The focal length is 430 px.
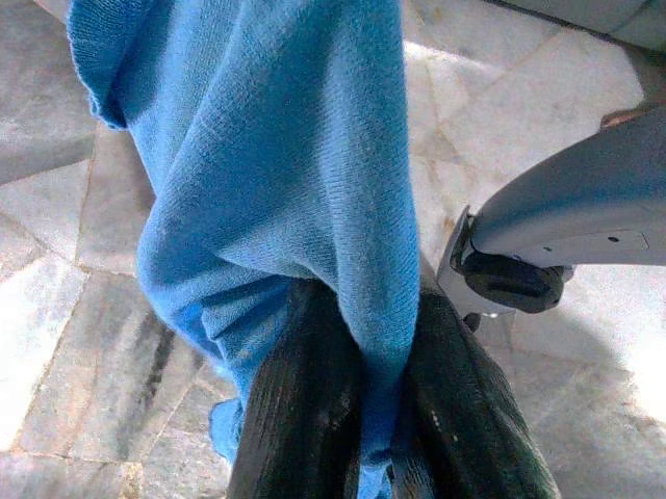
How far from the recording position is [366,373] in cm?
6.5

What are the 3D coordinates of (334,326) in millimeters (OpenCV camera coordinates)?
(0, 12, 64)

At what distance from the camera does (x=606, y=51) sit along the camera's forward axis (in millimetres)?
917

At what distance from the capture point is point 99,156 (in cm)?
68.9

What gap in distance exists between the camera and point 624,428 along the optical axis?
0.717 metres

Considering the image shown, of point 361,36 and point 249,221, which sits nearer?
point 361,36

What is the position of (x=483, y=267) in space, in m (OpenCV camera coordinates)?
(0.130, 0.015, 0.372)

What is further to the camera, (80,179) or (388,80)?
(80,179)

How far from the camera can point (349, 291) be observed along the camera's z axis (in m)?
0.062

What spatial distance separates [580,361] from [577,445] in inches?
5.46

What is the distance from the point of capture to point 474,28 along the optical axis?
876mm

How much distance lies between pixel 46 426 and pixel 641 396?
3.167 feet

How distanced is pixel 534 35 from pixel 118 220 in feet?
2.998

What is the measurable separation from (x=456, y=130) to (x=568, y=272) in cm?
53.5

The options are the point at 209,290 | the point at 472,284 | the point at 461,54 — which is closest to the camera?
the point at 209,290

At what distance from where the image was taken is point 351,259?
0.061 meters

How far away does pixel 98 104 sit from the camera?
0.408 ft

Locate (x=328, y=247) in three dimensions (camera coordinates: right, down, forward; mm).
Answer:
(-1, 0, 67)

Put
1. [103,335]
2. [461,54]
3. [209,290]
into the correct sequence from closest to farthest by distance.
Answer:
[209,290] → [103,335] → [461,54]

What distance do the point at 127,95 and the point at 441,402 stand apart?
11.7 cm

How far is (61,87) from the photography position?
2.316ft

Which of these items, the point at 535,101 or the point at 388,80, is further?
the point at 535,101

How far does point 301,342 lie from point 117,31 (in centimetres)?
10.1
